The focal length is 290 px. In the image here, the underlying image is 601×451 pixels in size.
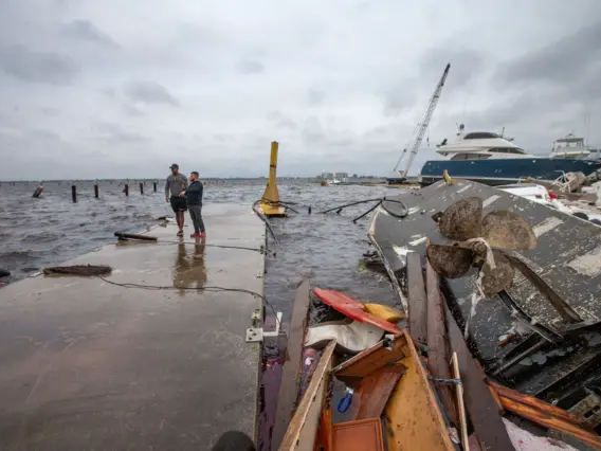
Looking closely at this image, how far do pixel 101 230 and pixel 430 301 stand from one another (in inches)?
598

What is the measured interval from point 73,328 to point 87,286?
1.60 metres

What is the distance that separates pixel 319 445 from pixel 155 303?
3.08m

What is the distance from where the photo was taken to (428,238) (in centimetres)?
686

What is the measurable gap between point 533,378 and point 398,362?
1552mm

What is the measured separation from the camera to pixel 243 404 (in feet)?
8.04

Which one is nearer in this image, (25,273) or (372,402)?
(372,402)

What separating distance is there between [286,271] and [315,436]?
19.0 ft

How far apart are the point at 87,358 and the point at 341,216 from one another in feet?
57.8

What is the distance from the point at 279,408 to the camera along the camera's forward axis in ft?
8.97

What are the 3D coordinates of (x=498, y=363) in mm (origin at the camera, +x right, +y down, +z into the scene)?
(2358, 1640, 3436)

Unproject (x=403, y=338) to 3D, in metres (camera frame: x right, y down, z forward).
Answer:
(1.05, 1.14, 2.95)

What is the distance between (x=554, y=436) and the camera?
7.51 feet

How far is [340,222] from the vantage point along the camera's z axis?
56.0ft

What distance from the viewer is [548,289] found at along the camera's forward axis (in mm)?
2999

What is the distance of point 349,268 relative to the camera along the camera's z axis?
8.56m

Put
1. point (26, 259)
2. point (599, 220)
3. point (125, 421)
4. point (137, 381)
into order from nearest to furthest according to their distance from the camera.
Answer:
point (125, 421), point (137, 381), point (599, 220), point (26, 259)

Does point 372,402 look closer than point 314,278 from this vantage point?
Yes

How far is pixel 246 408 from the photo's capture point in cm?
242

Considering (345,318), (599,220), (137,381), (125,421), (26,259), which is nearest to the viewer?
(125,421)

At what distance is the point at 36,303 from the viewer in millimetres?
4187

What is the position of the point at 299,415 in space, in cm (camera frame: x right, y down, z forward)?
(0, 139, 214)
